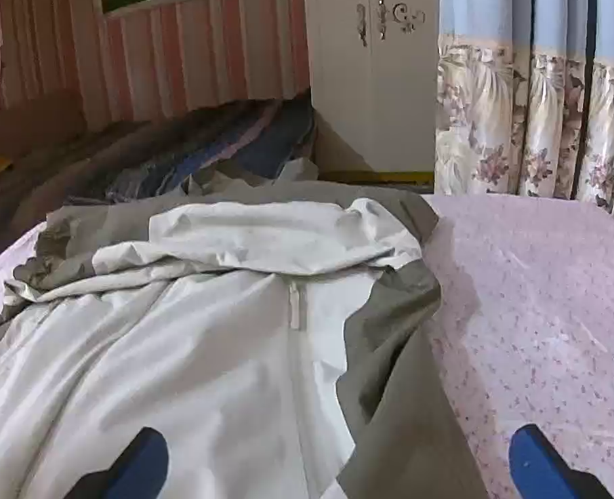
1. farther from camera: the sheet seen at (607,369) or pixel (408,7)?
Pixel (408,7).
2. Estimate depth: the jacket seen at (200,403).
0.24 m.
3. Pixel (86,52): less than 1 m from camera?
No.
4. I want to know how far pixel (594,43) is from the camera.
0.49 m.
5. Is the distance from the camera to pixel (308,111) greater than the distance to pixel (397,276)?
Yes.
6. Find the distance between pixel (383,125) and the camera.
2.62 m.
